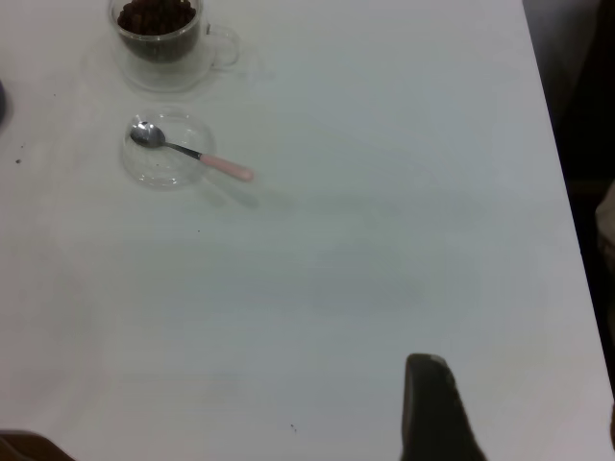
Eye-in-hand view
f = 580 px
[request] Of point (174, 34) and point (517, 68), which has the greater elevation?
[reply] point (174, 34)
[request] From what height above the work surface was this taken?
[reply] approx. 46.3 centimeters
